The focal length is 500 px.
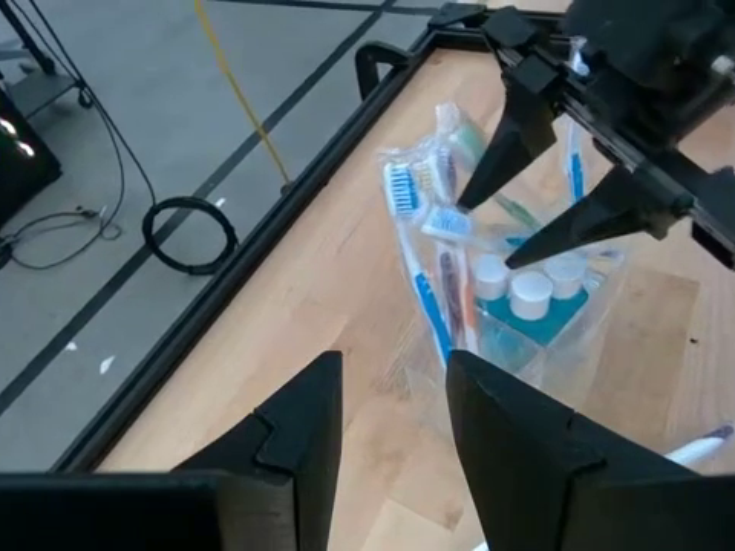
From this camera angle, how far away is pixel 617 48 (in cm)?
20.6

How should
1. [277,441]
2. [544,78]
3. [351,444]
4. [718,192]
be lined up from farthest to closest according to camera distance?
1. [351,444]
2. [544,78]
3. [718,192]
4. [277,441]

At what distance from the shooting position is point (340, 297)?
0.432 meters

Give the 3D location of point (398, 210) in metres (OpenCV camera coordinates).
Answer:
(0.017, -0.035, 0.272)

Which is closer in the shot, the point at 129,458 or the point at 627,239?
the point at 129,458

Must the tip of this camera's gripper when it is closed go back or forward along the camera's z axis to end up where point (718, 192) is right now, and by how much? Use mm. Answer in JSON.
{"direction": "forward", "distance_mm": 103}

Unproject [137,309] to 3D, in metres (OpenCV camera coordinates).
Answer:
(-0.752, 0.112, 1.578)

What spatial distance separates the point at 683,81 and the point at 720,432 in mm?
223

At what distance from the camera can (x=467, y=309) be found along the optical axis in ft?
0.992

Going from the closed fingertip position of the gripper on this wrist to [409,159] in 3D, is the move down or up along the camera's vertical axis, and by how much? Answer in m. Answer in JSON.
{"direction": "up", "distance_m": 0.083}

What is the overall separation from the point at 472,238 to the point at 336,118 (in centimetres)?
188.9

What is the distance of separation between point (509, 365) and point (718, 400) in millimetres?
147

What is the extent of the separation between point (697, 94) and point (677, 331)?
203mm

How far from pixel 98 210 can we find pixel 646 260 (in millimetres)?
2034

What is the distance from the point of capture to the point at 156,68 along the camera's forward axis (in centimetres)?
263.0

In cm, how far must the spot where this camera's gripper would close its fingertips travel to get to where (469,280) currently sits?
19.6

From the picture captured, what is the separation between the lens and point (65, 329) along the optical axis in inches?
61.92

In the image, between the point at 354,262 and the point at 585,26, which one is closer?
the point at 585,26

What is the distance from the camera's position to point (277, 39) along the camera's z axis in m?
2.605

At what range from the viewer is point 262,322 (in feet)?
1.407

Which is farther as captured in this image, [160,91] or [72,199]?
[160,91]

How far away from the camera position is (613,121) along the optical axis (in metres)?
0.249

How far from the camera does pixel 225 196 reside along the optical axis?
1861 millimetres

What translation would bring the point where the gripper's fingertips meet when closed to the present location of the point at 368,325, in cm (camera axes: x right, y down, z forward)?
(-0.5, 2.1, 30.0)

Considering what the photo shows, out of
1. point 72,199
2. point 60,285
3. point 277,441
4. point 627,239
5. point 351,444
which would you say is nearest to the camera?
point 277,441

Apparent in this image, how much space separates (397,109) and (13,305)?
1720 millimetres

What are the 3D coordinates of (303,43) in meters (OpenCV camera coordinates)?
(-0.327, -1.184, 2.520)
